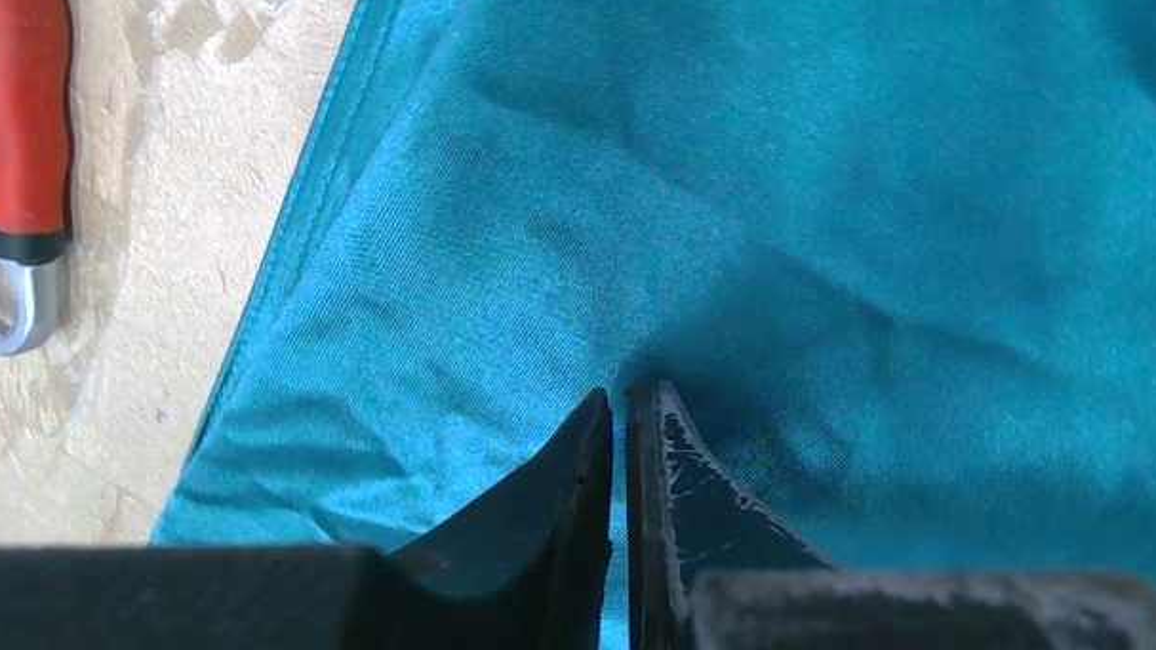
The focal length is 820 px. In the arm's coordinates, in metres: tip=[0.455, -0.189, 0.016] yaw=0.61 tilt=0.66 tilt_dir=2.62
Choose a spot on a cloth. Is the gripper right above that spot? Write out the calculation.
Cloth: at (909, 117)
Going straight down, the gripper lands at: (640, 395)
Gap right in the image ~ 0.044 m
Gap up in the image ~ 0.051 m
Image right, in the arm's axes = (cos(yaw), sin(yaw)) = (cos(0.61), sin(0.61)) = (0.820, 0.573)
Image up, in the arm's axes = (-sin(yaw), cos(yaw)) = (-0.573, 0.820)
Move = gap right * image right + gap up * image up = 0.044 * (0.820, 0.573) + 0.051 * (-0.573, 0.820) = (0.007, 0.067) m
Goal = tip + move = (0.455, -0.189) + (0.007, 0.067) = (0.462, -0.122) m
Length of the move = sqrt(0.007**2 + 0.067**2) = 0.067 m
Lined up (within 0.02 m)? 0.067 >= 0.02, so no
